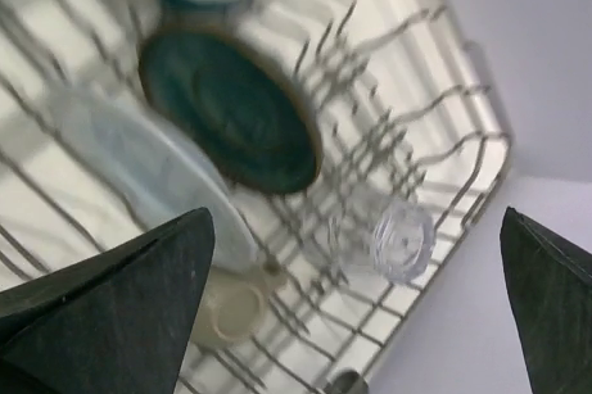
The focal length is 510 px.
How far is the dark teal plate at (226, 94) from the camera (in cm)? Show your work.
Physical size ~ 12.9 cm
Opposite edges: (158, 30), (314, 180)
Apparent size = sqrt((314 - 158)**2 + (180 - 30)**2) = 216 px
Distance from the camera = focal length * physical size / apparent size = 510 * 12.9 / 216 = 30.5 cm
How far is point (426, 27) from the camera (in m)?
0.52
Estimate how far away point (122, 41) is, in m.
0.33
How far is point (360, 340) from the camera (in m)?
0.51
